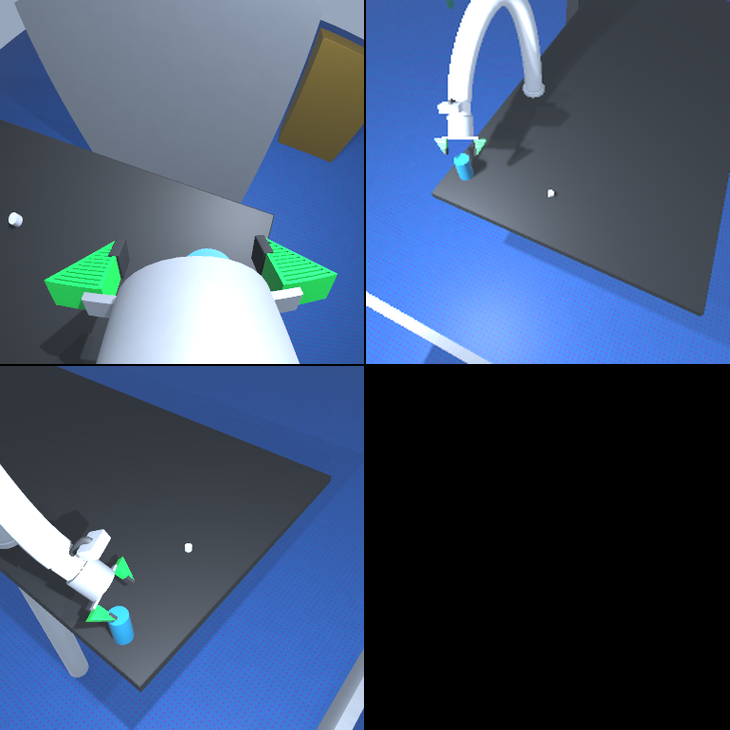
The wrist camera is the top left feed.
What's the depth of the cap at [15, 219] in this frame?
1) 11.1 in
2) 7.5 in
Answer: 1)
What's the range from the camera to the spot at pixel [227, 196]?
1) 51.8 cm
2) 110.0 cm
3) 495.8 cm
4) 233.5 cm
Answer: 2)
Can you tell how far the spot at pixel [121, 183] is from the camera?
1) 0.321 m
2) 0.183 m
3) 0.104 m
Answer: 1)
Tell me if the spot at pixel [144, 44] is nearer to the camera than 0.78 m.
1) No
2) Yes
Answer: 2)
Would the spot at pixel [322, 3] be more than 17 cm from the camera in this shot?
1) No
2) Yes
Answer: 2)
